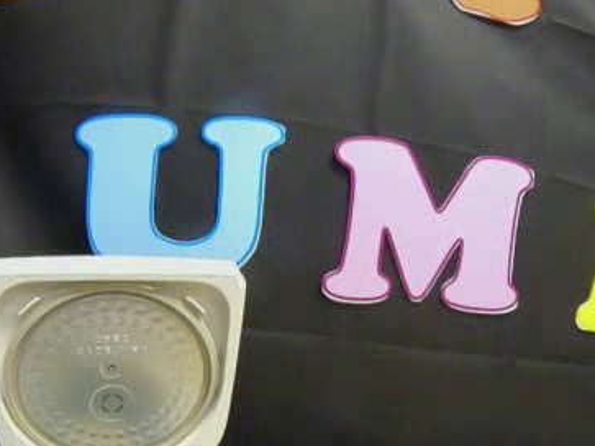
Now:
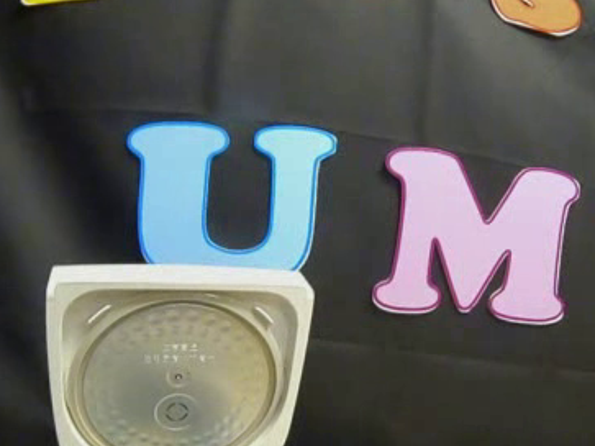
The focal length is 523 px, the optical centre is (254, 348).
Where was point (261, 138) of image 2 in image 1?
[209, 129]
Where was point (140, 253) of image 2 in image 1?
[87, 245]
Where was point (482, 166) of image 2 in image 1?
[434, 155]
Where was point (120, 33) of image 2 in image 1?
[73, 27]
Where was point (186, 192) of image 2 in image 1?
[133, 184]
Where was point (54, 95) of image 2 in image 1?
[6, 89]
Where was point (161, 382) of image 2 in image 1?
[95, 374]
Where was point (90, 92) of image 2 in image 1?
[41, 86]
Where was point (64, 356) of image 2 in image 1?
out of view
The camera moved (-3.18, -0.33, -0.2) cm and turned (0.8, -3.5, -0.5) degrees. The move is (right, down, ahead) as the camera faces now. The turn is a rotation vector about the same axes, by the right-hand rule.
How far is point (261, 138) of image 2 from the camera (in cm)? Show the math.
In image 1: (209, 129)
Lens distortion: too large to triangulate
Depth by eye ~ 76.1 cm
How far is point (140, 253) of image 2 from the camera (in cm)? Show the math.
In image 1: (87, 245)
Lens distortion: too large to triangulate
Depth by eye ~ 80.6 cm
